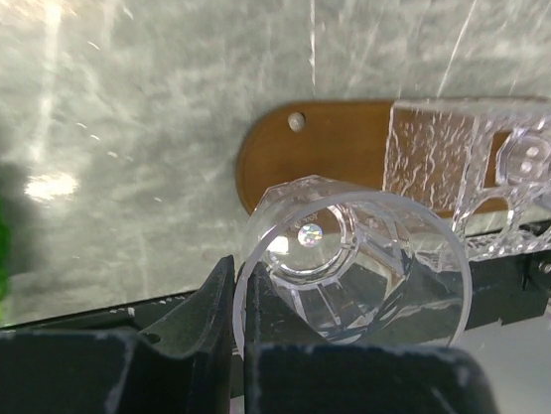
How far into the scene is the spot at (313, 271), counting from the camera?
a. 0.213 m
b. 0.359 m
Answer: a.
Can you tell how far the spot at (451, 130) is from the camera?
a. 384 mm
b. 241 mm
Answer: b.
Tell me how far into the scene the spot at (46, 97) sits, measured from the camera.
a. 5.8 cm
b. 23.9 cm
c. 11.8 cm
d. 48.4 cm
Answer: b.
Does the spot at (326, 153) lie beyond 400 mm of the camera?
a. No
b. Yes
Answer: a.
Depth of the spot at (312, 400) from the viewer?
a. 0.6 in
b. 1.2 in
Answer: b.
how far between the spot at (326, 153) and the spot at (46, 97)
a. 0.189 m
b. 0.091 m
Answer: a.
